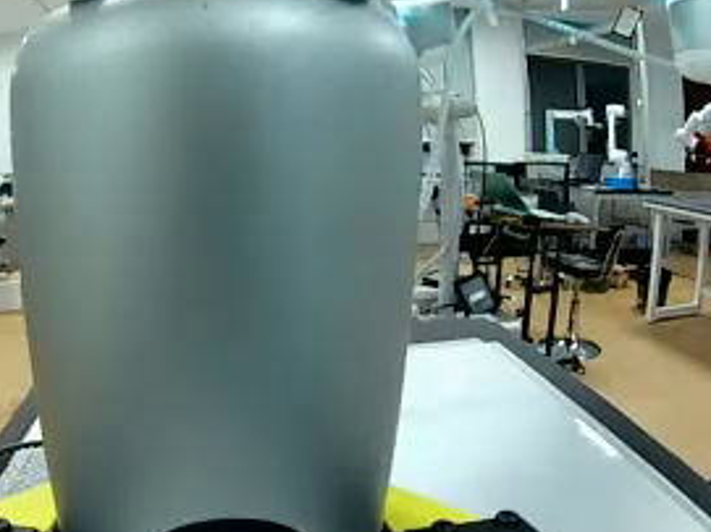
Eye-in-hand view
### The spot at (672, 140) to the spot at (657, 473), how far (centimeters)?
Approximately 667 cm.

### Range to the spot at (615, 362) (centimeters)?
Approximately 264 cm.

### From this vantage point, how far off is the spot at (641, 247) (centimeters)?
Approximately 443 cm.

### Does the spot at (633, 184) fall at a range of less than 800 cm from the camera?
Yes.

